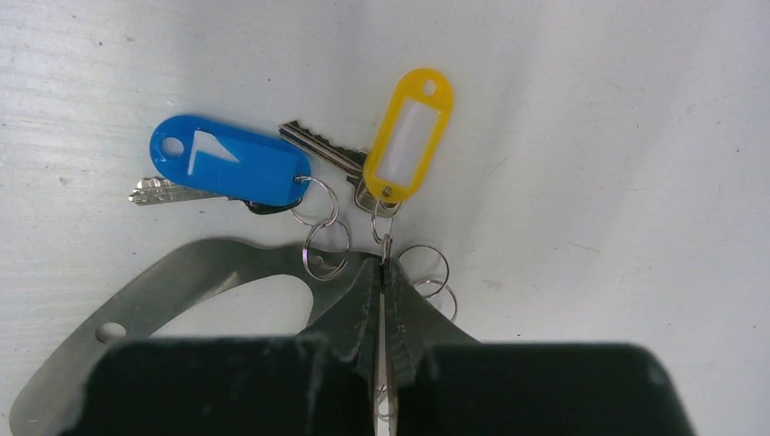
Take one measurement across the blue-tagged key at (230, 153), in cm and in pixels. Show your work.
Actual size ≈ 2.2 cm
Opposite edges: (220, 194), (238, 128)
Size in pixels = √((238 − 220)² + (194 − 128)²) = 68 px
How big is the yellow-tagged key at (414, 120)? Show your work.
Actual size ≈ 4.9 cm
Opposite edges: (382, 199), (435, 71)
Size in pixels = √((435 − 382)² + (199 − 71)²) = 139 px
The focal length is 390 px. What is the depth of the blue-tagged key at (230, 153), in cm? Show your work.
Depth = focal length × actual size / size in pixels = 390 × 2.2 / 68 = 12.6 cm
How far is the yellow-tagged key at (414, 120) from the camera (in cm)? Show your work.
Depth = focal length × actual size / size in pixels = 390 × 4.9 / 139 = 13.7 cm
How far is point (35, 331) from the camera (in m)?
0.132
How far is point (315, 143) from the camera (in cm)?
13.2
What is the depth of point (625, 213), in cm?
19.5
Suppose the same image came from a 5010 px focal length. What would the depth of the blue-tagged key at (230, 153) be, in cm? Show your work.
Depth = focal length × actual size / size in pixels = 5010 × 2.2 / 68 = 162.1 cm
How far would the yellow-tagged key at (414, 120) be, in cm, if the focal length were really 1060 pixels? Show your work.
Depth = focal length × actual size / size in pixels = 1060 × 4.9 / 139 = 37.4 cm
